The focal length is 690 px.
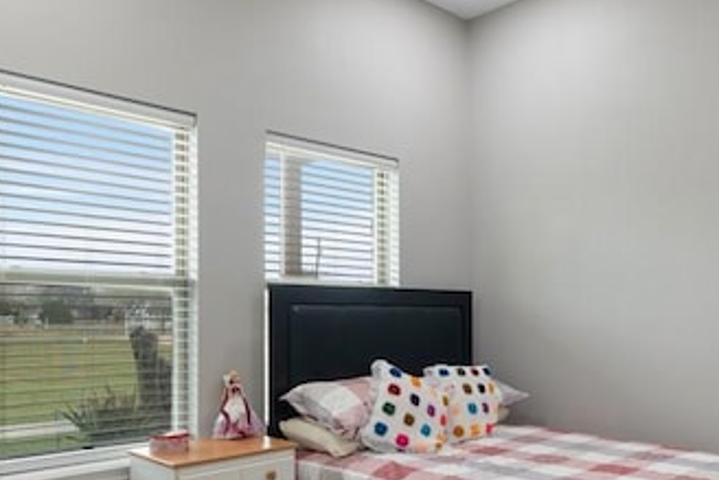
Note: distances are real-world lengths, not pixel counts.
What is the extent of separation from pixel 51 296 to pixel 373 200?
1805 mm

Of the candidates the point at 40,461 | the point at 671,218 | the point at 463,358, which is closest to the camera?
the point at 40,461

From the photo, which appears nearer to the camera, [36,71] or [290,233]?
[36,71]

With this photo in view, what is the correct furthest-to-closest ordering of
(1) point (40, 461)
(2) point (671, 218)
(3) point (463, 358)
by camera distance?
(3) point (463, 358) > (2) point (671, 218) > (1) point (40, 461)

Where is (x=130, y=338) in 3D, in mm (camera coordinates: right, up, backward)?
(-958, -425, -2971)

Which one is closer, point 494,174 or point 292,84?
point 292,84

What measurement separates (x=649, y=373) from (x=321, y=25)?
2.44 m

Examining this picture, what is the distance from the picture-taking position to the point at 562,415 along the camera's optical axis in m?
3.68

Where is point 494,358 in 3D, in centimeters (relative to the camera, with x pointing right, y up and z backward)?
(82, -72, -407)

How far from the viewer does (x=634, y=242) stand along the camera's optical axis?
347 centimetres

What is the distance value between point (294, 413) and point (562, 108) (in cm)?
220

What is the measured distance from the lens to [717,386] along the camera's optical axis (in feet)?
10.1

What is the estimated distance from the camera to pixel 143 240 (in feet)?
9.92

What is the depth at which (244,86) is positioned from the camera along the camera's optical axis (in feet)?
11.0

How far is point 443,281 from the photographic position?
163 inches

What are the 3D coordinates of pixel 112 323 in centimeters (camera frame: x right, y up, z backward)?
(-101, -35, -293)

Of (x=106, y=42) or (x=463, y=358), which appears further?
(x=463, y=358)

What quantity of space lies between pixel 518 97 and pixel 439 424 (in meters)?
2.04

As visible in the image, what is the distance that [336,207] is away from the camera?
12.4 feet

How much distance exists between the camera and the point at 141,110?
3024 millimetres

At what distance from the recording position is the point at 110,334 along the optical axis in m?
2.93

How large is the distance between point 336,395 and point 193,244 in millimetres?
918

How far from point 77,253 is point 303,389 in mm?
1094
